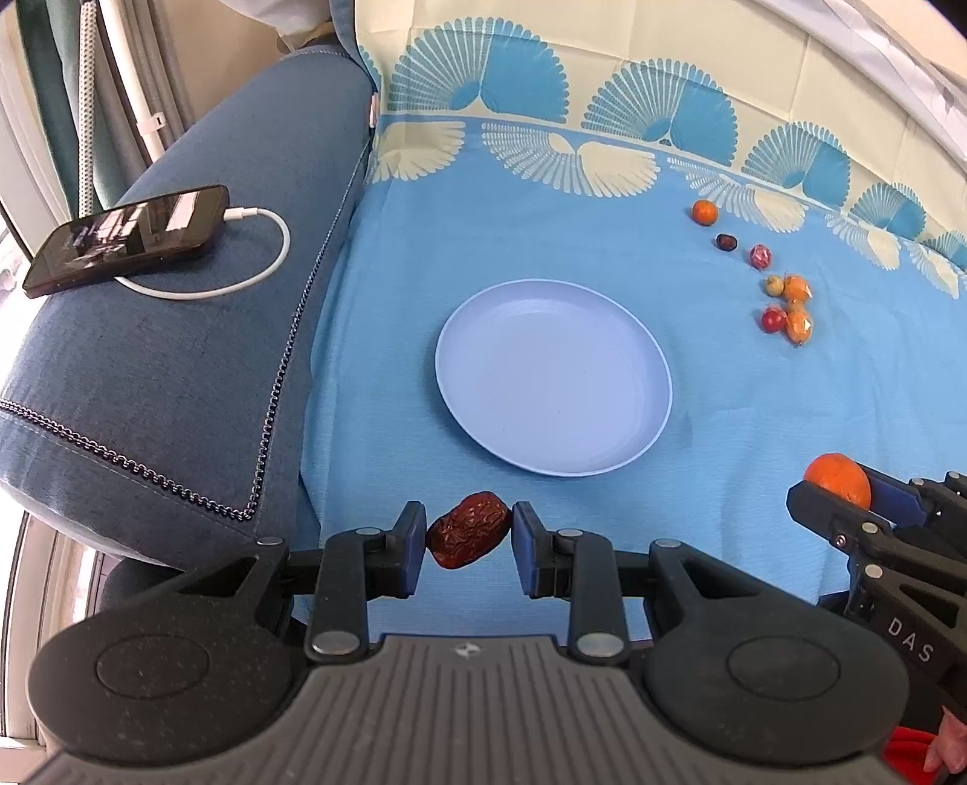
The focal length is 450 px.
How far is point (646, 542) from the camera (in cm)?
31.3
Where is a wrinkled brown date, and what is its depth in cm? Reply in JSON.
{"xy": [469, 538], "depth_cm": 14.2}
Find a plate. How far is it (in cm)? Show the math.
Location: (553, 378)
Endpoints: (444, 323), (662, 432)
Size in pixels = sqrt((662 - 444)^2 + (432 - 323)^2) = 244 px
Real size ≈ 20.5 cm
Depth = focal length * real size / size in pixels = 450 * 20.5 / 244 = 37.8 cm
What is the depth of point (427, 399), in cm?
37.1
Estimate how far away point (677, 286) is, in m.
0.470
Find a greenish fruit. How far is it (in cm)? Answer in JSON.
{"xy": [772, 284], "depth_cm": 46.7}
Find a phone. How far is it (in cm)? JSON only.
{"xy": [130, 239], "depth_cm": 22.1}
